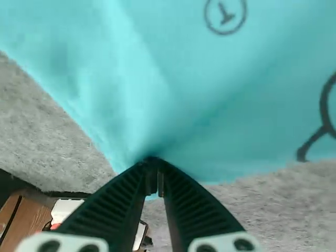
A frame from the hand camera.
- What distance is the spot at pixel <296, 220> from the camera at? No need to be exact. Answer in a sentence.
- The spot at pixel <296, 220> lies at roughly 19 centimetres from the camera.
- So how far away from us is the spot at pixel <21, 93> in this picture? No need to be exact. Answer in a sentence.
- The depth of the spot at pixel <21, 93> is 15 centimetres.
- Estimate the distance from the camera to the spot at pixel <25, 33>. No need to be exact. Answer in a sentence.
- From the viewpoint of this photo, the spot at pixel <25, 33> is 10 centimetres away.
